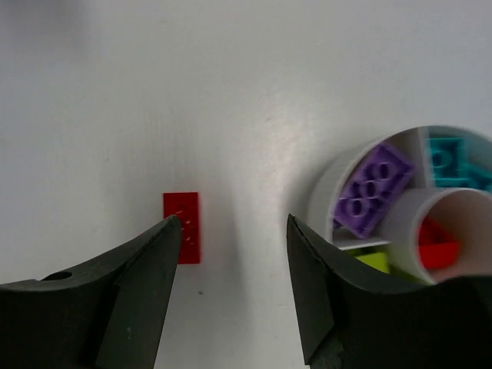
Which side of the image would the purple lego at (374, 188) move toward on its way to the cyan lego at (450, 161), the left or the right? right
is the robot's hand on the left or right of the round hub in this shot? left
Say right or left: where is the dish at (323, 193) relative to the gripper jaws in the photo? right
